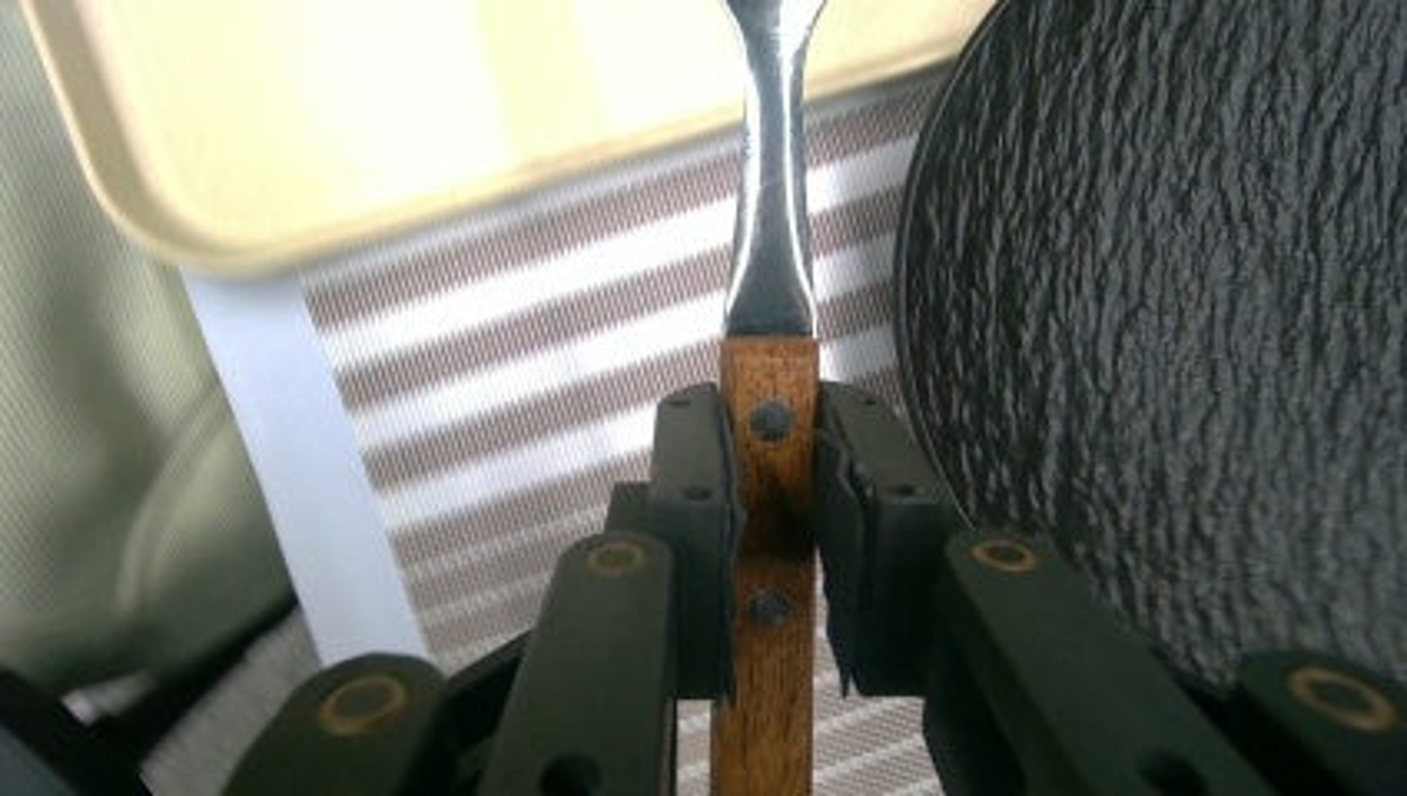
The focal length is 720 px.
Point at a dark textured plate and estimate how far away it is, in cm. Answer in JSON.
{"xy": [1196, 300], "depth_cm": 18.9}
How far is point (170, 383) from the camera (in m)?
0.220
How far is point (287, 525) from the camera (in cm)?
19.5
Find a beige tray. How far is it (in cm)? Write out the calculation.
Location: (413, 114)
Opposite edges: (74, 137), (685, 137)
Apparent size = 685 − 74 = 611 px
True size ≈ 15.1 cm
Distance = focal length × true size ÷ apparent size = 720 × 15.1 ÷ 611 = 17.8 cm
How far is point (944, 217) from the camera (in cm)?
17.5
